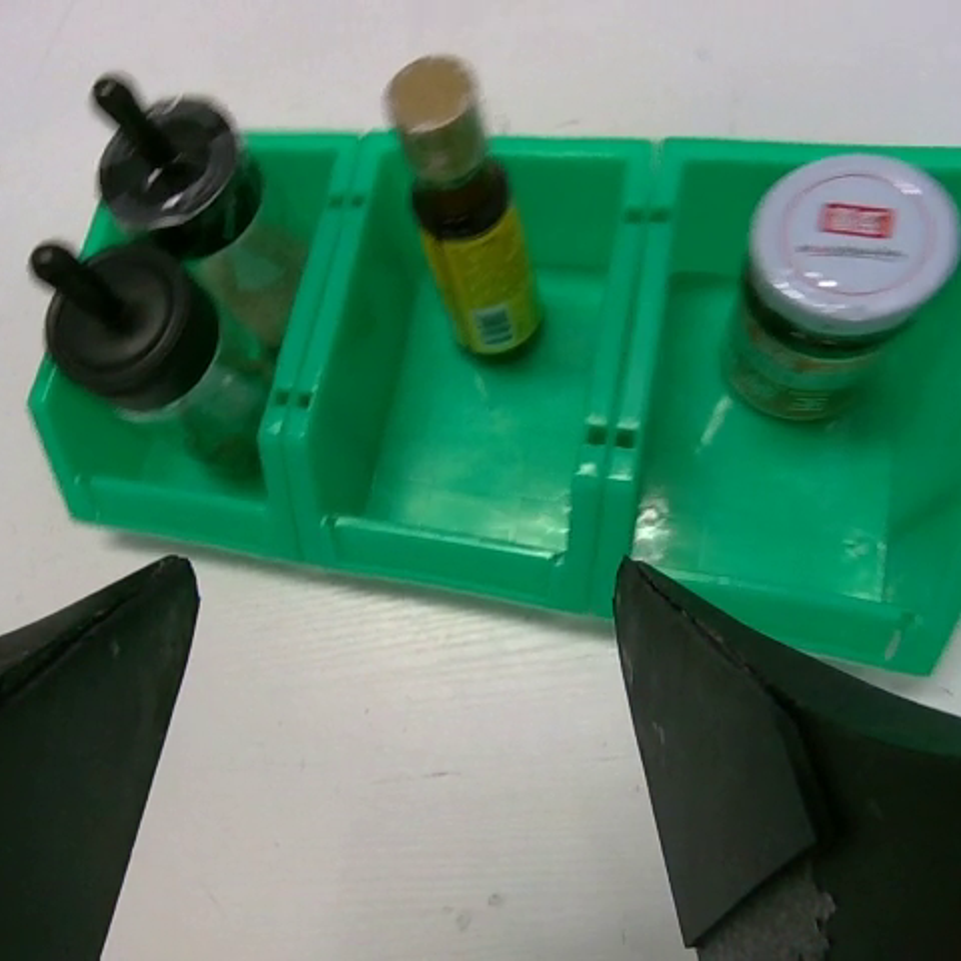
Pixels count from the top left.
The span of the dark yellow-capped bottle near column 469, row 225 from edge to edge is 3 cm.
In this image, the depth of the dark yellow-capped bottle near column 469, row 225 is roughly 27 cm.
